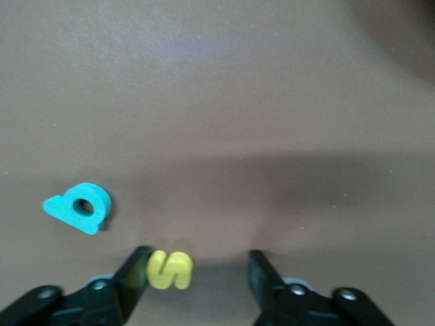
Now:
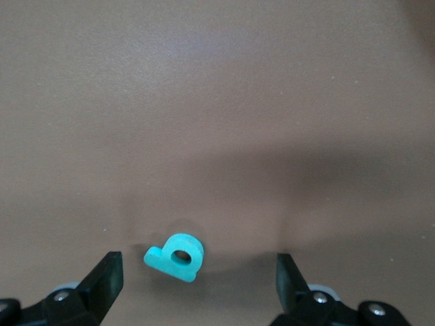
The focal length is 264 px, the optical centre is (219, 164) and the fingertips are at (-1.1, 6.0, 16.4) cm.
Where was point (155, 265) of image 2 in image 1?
[55, 212]
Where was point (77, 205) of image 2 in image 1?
out of view
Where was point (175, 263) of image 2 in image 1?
[76, 212]
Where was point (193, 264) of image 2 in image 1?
[96, 215]
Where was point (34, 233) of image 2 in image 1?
out of view
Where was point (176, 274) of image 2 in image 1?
[76, 225]
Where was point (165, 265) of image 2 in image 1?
[65, 213]
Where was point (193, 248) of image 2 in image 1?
[97, 198]
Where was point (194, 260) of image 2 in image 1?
[97, 211]
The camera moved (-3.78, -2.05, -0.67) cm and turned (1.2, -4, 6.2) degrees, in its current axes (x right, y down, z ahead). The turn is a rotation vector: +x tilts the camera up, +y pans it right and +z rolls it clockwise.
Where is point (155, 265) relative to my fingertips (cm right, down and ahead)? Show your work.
Match in image 1: (55, 212)
Lens distortion: small
Corrected for the turn = (55, 212) rotated by (-1.2, 4, -6.2) degrees = (85, 232)
Disparity in x = 85 − 155 = -70 px
Pixels from centre = 85 − 219 = -134 px
Depth = (focal length × move right − pixels from centre × move ahead) / disparity = (264 × (-3.78) − (-134) × (-0.67)) / (-70) = (-997.92 − 89.78) / (-70) = -1087.7 / (-70) = 15.5 cm
Right of the camera = (x − centre x) × depth / focal length = (155 − 219) × 15.5 / 264 = -3.8 cm
Down from the camera = (y − centre y) × depth / focal length = (265 − 164) × 15.5 / 264 = 5.9 cm
Offset = (right, down, depth) − fingertips = (-3.8, 5.9, 15.5) − (-1.1, 6.0, 16.4) = (-2.7, -0.1, -0.9) cm
Between the fingers? maybe
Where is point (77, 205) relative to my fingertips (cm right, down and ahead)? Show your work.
Match in image 1: out of view, so can't triangulate
Depth by eye ≈ 15.8 cm
Right of the camera = (x − centre x) × depth / focal length = (77 − 219) × 15.8 / 264 = -8.5 cm
Down from the camera = (y − centre y) × depth / focal length = (205 − 164) × 15.8 / 264 = 2.5 cm
Offset = (right, down, depth) − fingertips = (-8.5, 2.5, 15.8) − (-1.1, 6.0, 16.4) = (-7.4, -3.5, -0.6) cm
Between the fingers? no
